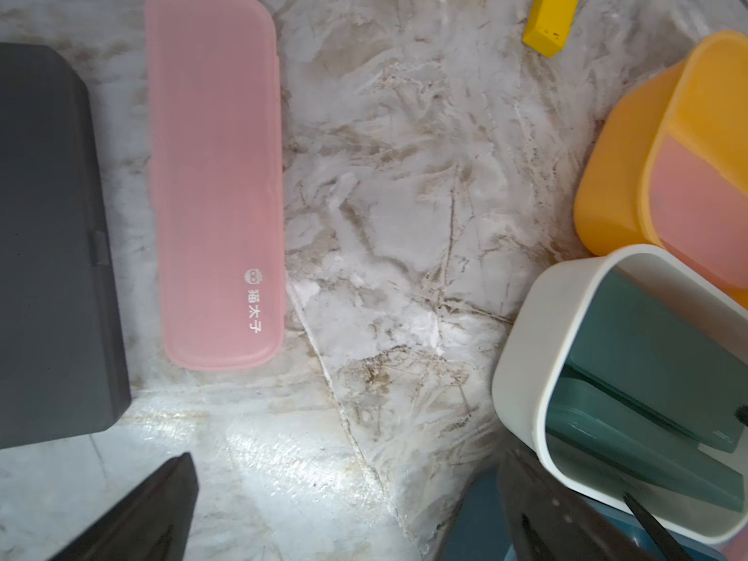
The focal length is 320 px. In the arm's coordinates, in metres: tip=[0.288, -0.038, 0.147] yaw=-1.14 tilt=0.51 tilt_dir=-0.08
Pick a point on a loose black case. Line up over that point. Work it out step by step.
Loose black case: pixel (11, 233)
Going straight down, the gripper lands at: (298, 360)
Offset right in the image ≈ -0.149 m
Offset up in the image ≈ 0.078 m
Image right, in the arm's axes = (cos(yaw), sin(yaw)) = (cos(-1.14), sin(-1.14)) = (0.418, -0.909)
Image up, in the arm's axes = (-sin(yaw), cos(yaw)) = (0.909, 0.418)
Move = offset right × image right + offset up × image up = -0.149 × (0.418, -0.909) + 0.078 × (0.909, 0.418) = (0.009, 0.168) m
Target = tip + move = (0.288, -0.038) + (0.009, 0.168) = (0.297, 0.130) m
Distance to move = √(0.009² + 0.168²) = 0.168 m
Lined up already (within 0.02 m)? 0.168 ≥ 0.02, so no
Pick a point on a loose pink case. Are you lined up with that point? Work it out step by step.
Loose pink case: pixel (215, 184)
Going straight down, the gripper lands at: (298, 360)
Offset right in the image ≈ -0.051 m
Offset up in the image ≈ 0.109 m
Image right, in the arm's axes = (cos(yaw), sin(yaw)) = (cos(-1.14), sin(-1.14)) = (0.418, -0.909)
Image up, in the arm's axes = (-sin(yaw), cos(yaw)) = (0.909, 0.418)
Move = offset right × image right + offset up × image up = -0.051 × (0.418, -0.909) + 0.109 × (0.909, 0.418) = (0.078, 0.092) m
Target = tip + move = (0.288, -0.038) + (0.078, 0.092) = (0.366, 0.054) m
Distance to move = √(0.078² + 0.092²) = 0.121 m
Lined up (within 0.02 m)? 0.121 ≥ 0.02, so no
